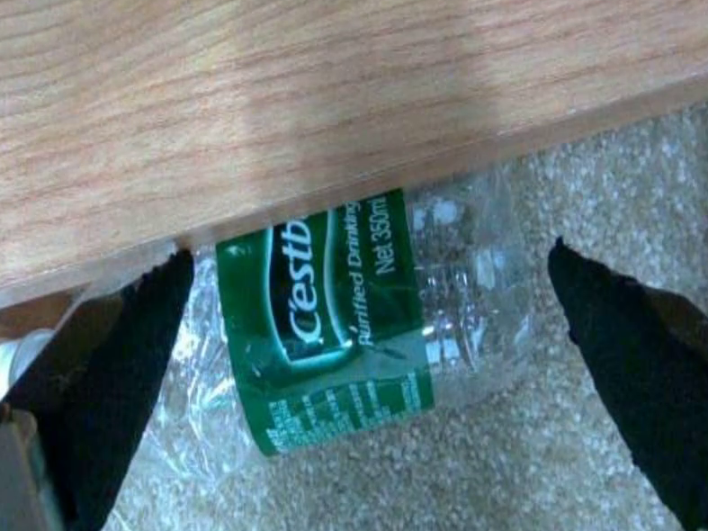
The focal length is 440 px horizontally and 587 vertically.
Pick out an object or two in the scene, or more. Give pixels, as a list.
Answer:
- clear plastic bottle (338, 319)

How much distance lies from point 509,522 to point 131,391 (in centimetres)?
13.4

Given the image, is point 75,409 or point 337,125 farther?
point 337,125

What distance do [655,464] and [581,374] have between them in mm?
79

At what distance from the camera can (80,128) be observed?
11.4 cm

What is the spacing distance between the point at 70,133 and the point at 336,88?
7.2 centimetres

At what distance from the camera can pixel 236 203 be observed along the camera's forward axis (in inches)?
4.26

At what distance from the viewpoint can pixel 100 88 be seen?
0.377 ft

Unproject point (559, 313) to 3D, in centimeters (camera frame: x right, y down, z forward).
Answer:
(7.7, 1.4, 16.8)

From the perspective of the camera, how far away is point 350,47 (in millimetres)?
111

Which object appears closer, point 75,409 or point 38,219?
point 75,409

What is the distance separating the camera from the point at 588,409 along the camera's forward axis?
0.163m

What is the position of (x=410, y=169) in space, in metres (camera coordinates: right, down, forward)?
(0.014, -0.018, 0.108)

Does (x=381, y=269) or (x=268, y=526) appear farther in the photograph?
(x=268, y=526)

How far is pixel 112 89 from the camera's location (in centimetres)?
11.5

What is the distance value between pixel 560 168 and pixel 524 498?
0.095 meters

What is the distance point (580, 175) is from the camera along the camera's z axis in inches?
6.82

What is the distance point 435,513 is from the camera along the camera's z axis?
16.3 centimetres
